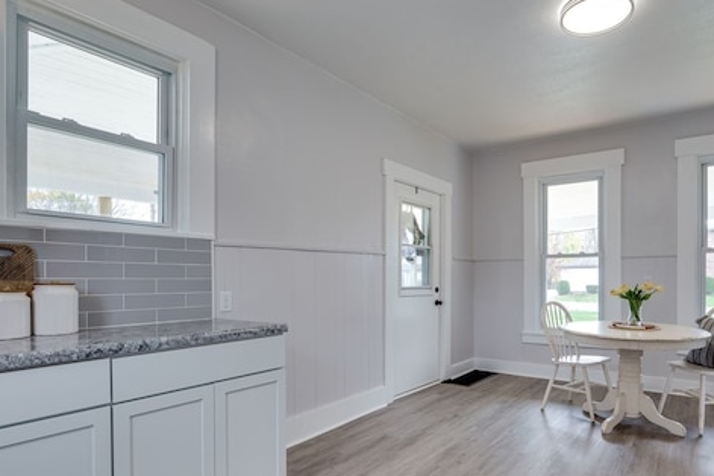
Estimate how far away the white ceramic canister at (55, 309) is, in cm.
167.7
